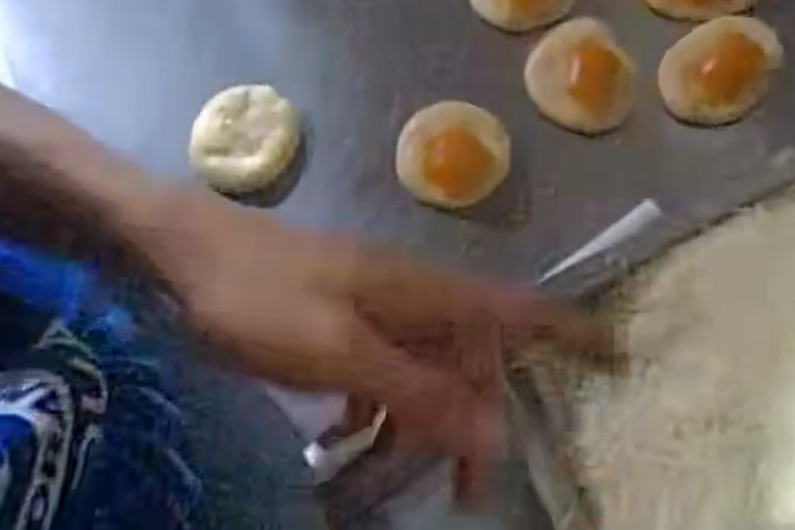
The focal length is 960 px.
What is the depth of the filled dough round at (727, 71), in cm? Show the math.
Edges: (658, 66), (781, 66)
Actual size ≈ 8.0 cm
Size in the image = 781 − 658 = 123 px
Depth = focal length × actual size ÷ size in the image = 960 × 8.0 ÷ 123 = 62.4 cm
